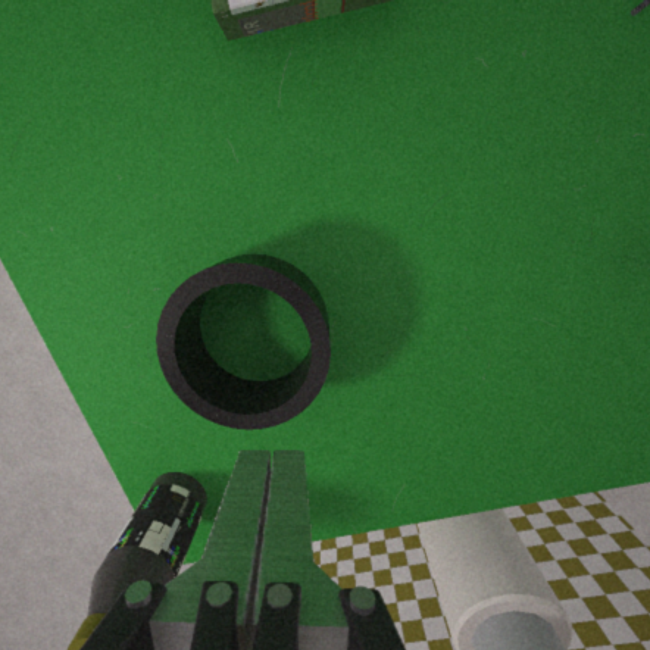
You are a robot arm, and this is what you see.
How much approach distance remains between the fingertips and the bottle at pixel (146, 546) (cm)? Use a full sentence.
Along the tool axis, the bottle at pixel (146, 546) sits beyond the tool tip by 7.6 centimetres.
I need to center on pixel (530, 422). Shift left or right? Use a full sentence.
Relative to the end effector, pixel (530, 422) falls on the right.
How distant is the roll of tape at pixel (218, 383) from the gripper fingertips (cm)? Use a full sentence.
From the end effector fingertips to the roll of tape at pixel (218, 383) it is 13.3 centimetres.
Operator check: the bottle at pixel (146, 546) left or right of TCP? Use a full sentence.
To center on the bottle at pixel (146, 546), the arm must translate left.
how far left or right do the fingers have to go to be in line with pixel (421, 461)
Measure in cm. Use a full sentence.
The sideways correction needed to align the end effector with pixel (421, 461) is 9.6 centimetres right.
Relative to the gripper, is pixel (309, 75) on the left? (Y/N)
N
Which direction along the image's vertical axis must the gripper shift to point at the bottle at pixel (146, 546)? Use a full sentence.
In the wrist camera image, pointing straight at the bottle at pixel (146, 546) requires the gripper to move down.
